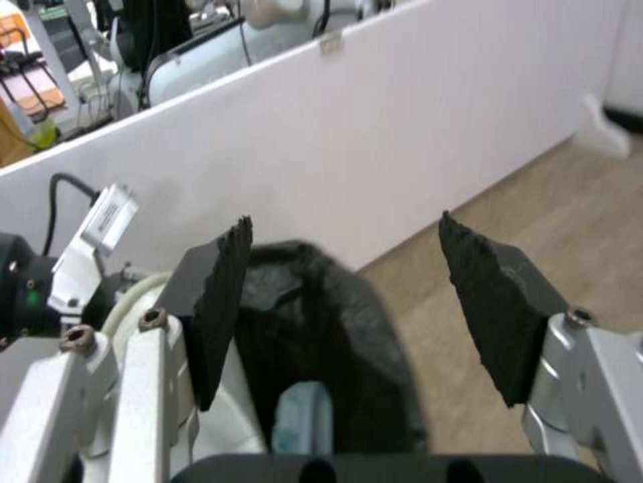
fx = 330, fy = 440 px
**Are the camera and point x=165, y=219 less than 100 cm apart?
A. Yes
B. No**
A.

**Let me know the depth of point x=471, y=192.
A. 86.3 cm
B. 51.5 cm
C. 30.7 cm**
A.

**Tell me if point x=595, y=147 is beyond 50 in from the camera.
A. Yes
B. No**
B.

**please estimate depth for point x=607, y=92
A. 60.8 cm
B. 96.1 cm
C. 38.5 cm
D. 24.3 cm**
B.

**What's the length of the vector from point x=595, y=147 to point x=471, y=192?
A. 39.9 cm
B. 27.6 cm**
A.

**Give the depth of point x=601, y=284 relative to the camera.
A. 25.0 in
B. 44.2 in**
A.

